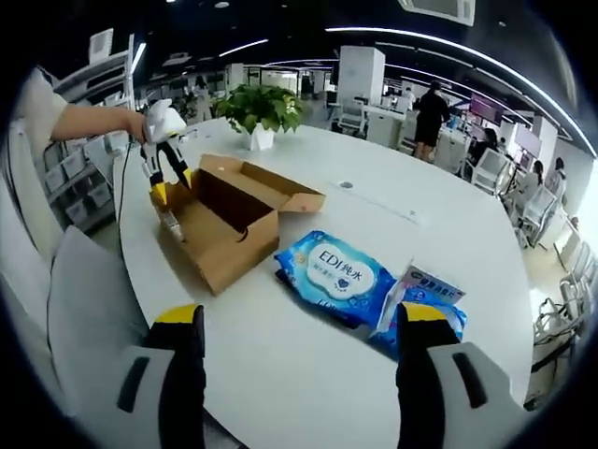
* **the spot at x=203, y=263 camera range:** 23.3 centimetres
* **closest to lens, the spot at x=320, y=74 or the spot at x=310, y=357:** the spot at x=310, y=357
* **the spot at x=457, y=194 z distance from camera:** 60.0 centimetres
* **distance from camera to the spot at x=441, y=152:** 216.5 centimetres
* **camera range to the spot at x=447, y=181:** 69.0 centimetres
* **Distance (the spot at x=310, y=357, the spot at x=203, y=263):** 19.0 centimetres
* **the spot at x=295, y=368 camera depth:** 20.3 centimetres
